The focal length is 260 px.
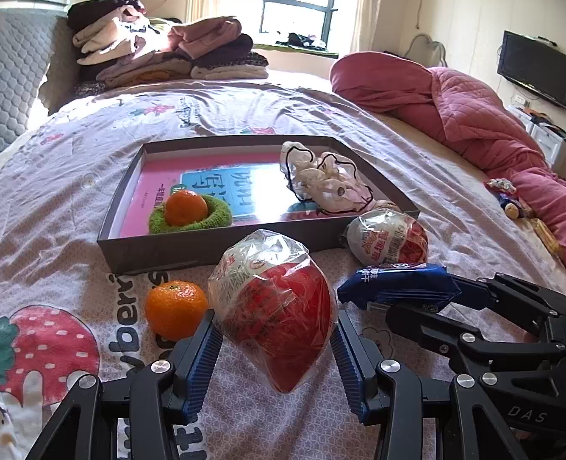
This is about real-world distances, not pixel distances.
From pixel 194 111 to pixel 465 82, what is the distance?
0.976 meters

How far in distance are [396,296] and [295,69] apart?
3.079 meters

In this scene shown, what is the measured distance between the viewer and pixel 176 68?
1017mm

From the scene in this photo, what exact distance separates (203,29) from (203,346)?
1.342 m

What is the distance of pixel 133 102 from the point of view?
0.598m

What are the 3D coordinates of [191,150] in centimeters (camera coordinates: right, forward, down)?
(-13.4, 35.9, -12.0)

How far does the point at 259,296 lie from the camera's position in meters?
0.093

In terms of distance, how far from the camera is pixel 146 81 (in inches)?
38.44

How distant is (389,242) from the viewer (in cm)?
18.7

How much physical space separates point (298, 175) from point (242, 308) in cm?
18.0

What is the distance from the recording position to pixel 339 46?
2.556 metres

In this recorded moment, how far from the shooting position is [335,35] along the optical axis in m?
2.768

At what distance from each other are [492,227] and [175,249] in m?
0.419

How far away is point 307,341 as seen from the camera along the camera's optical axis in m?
0.092

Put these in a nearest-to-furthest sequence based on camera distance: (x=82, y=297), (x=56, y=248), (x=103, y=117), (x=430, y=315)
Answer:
(x=430, y=315) < (x=82, y=297) < (x=56, y=248) < (x=103, y=117)

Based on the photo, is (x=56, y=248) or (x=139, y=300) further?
(x=56, y=248)

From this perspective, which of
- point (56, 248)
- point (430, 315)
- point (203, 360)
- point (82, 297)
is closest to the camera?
point (203, 360)

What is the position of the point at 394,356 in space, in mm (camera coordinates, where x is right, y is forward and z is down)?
(78, 155, 87)

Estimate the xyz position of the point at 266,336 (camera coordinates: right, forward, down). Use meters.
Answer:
(-0.006, 0.091, 0.039)

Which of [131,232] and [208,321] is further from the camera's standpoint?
[131,232]

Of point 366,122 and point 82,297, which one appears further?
point 366,122

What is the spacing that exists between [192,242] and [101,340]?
0.099 metres

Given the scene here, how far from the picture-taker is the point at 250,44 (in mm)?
1044
